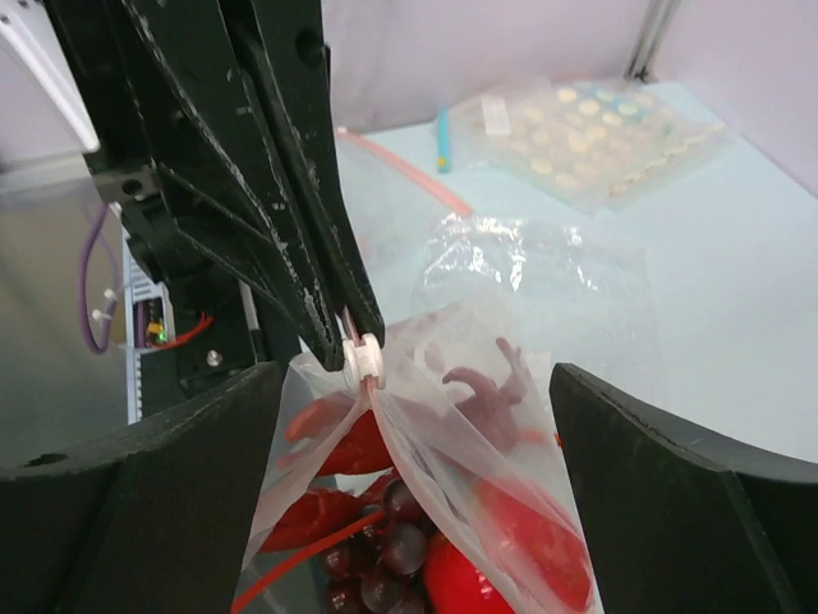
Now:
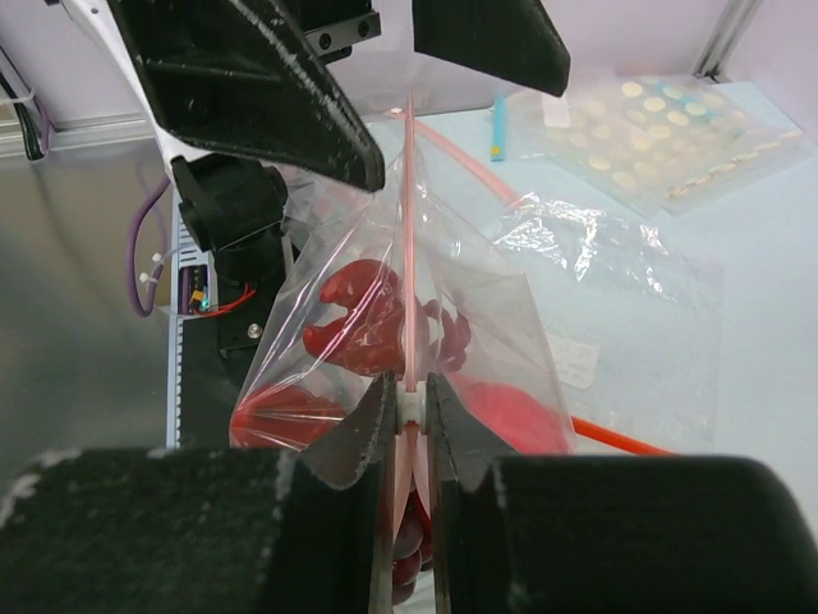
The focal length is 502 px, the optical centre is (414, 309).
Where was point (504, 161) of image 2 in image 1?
[450, 172]
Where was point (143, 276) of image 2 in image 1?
[96, 314]
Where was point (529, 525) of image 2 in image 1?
on the gripper
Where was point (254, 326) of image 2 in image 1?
[214, 353]
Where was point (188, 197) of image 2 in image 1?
[138, 233]
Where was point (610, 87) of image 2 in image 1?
[546, 94]
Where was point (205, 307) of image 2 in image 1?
[162, 339]
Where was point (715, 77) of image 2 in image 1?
[644, 78]
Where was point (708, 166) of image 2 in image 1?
[644, 163]
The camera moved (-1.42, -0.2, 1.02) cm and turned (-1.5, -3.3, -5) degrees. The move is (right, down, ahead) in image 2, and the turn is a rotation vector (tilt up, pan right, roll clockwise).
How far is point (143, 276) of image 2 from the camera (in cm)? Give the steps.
In image 1: (96, 314)
Lens distortion: small
Without the rotation = (96, 314) rotated by (1.5, 3.3, 5) degrees = (136, 275)
Disparity in x = 136 − 143 = -7 px, too small to triangulate
Depth by eye ≈ 52.3 cm
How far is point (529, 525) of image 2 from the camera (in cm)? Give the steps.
In image 1: it moves with the camera, so can't triangulate
Depth by eye ≈ 3.1 cm
